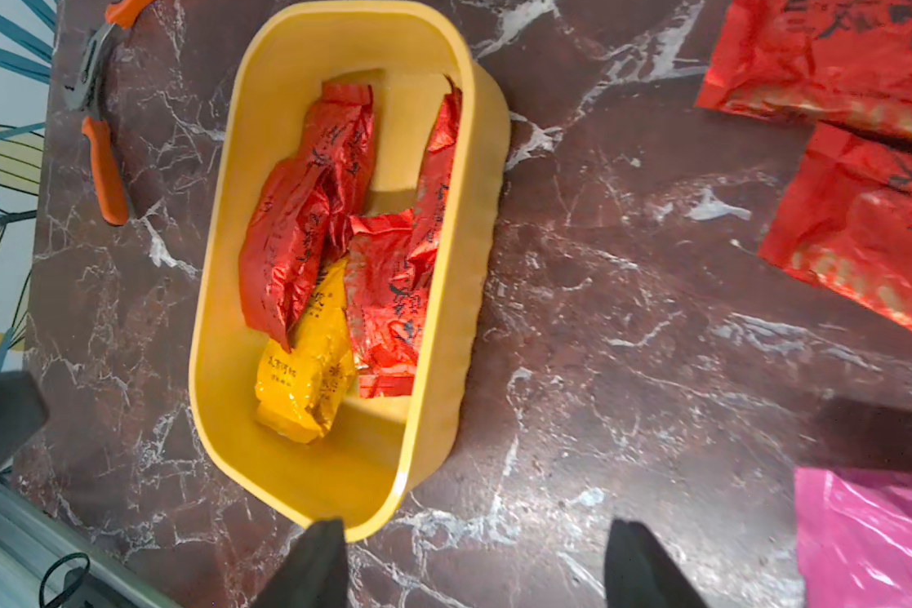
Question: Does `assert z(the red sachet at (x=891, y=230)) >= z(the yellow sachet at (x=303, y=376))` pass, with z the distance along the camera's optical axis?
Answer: no

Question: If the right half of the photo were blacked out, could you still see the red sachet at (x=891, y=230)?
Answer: no

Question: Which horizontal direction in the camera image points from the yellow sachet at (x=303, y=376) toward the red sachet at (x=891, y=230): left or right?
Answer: right

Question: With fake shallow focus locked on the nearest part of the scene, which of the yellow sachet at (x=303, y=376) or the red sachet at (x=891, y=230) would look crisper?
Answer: the red sachet

